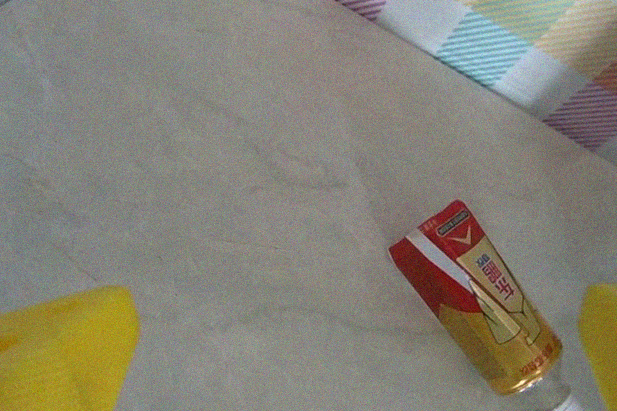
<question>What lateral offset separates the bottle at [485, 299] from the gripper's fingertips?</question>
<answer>3.8 inches right</answer>
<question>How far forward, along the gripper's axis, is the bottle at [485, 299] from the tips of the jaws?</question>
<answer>6.7 inches</answer>
